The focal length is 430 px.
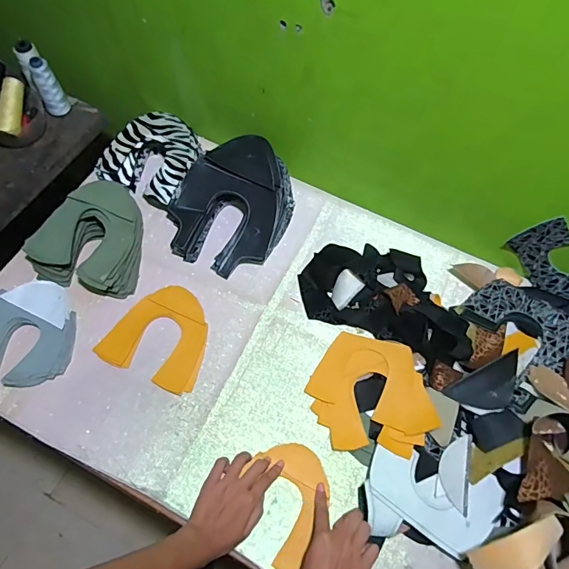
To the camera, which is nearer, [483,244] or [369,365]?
[369,365]

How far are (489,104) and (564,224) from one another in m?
0.219

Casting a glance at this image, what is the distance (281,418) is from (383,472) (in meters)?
0.163

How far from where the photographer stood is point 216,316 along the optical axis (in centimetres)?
71.5

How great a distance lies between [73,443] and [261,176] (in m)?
0.506

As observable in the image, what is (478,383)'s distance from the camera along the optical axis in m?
0.645

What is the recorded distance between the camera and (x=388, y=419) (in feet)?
2.074

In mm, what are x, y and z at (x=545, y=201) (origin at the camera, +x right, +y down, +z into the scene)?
(377, -120, 623)

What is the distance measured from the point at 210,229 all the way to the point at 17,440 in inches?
39.40

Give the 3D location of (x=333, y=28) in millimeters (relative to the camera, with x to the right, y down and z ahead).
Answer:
(65, -343, 577)

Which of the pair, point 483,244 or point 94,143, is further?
point 94,143

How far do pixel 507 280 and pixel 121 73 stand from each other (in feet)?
2.809

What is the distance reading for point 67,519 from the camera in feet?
4.158

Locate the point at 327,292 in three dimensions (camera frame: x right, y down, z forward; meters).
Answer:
(0.074, 0.014, 0.739)

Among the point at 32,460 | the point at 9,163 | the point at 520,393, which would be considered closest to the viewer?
the point at 520,393

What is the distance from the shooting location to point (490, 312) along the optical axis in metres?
0.713

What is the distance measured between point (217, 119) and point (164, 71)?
128 mm

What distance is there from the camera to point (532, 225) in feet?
2.184

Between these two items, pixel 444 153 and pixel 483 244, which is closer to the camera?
pixel 444 153

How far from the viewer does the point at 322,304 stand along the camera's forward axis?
730 mm

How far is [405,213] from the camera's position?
31.09 inches

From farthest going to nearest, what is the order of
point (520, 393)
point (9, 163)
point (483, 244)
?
point (9, 163)
point (483, 244)
point (520, 393)

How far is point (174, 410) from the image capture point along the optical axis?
64.6 centimetres
